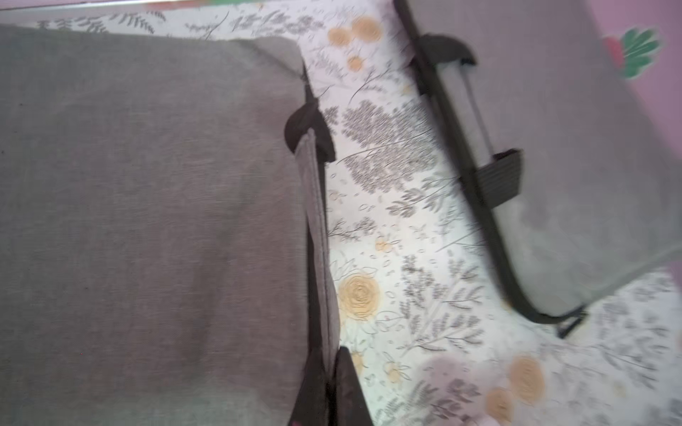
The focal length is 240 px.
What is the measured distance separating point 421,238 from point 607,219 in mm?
195

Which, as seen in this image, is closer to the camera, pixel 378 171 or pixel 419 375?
pixel 419 375

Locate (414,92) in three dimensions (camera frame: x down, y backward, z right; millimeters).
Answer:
(-145, -286, 98)

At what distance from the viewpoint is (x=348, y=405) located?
0.065 m

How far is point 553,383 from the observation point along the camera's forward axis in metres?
0.230

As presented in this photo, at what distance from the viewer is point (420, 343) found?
0.218 m

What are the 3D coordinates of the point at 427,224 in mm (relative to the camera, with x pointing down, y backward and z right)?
(4, -249, 98)

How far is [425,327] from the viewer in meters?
0.223

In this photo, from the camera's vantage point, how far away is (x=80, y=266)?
4.82 inches

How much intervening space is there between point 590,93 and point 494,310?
0.900 ft

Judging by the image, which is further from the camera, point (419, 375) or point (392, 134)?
point (392, 134)

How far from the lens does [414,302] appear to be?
227 millimetres

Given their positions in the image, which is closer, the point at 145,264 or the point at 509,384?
the point at 145,264

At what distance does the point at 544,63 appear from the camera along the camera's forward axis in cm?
28.0

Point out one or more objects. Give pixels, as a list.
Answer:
- bag handle [316,222]

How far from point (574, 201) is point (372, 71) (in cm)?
25.2

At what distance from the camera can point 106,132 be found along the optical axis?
145mm

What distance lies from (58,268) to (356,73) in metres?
0.296
